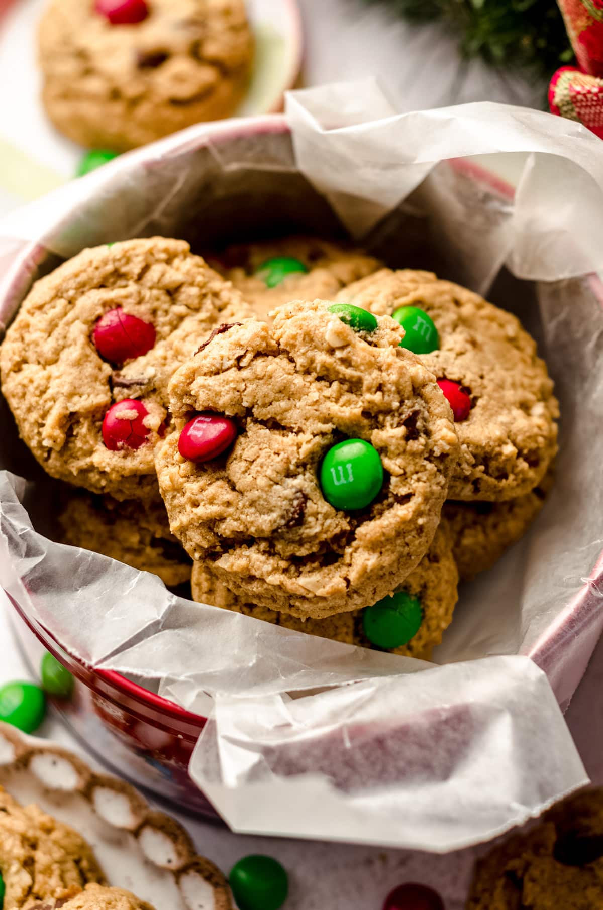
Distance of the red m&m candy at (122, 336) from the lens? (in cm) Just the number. 26.9
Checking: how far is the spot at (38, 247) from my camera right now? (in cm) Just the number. 28.2
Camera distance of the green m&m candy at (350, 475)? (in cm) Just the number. 24.0
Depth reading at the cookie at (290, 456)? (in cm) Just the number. 24.5
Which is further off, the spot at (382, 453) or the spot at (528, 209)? spot at (528, 209)
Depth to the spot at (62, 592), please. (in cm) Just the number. 25.5
